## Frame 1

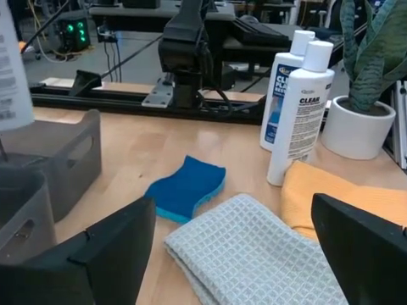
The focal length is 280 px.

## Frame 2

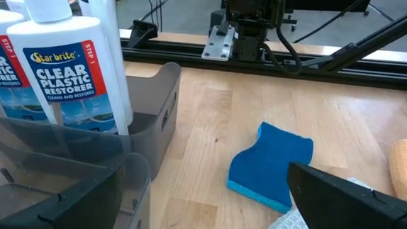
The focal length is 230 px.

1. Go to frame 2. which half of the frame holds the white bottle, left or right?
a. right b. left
b.
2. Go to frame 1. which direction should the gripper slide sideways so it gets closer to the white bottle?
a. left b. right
b.
